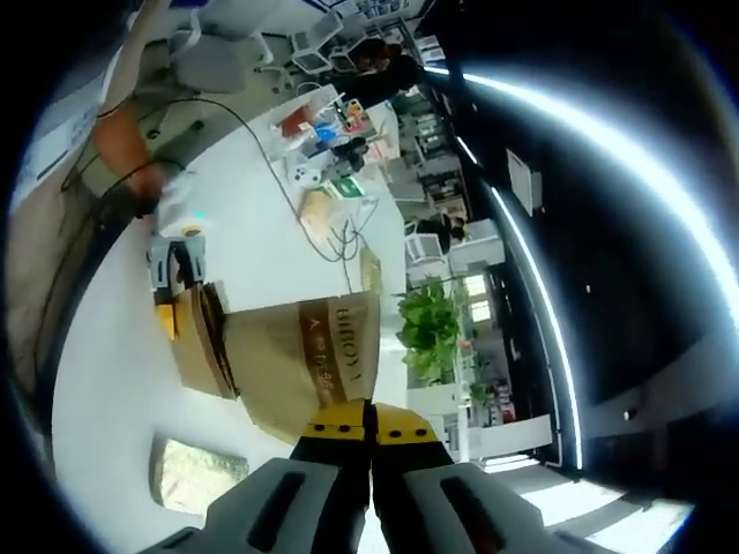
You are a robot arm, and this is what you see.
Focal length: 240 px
If I'm looking through this camera, how far away is the surface at [579, 215]?
[1] 1.02 m
[2] 1.50 m
[3] 2.19 m

[3]

Answer this for the image: the surface at [364, 221] closer to the camera than the surface at [424, 107]?
[1] No
[2] Yes

[2]

How far does the surface at [346, 330] lie from the point of view of this shot?
[1] 0.12 m
[2] 0.21 m

[1]

what's the real distance the surface at [364, 221] to the surface at [424, 107]
[1] 5.77 m
[2] 21.29 m
[3] 11.08 m

[1]

So which is further, the surface at [520, 383] or the surface at [551, 359]?
[1] the surface at [551, 359]
[2] the surface at [520, 383]

[2]

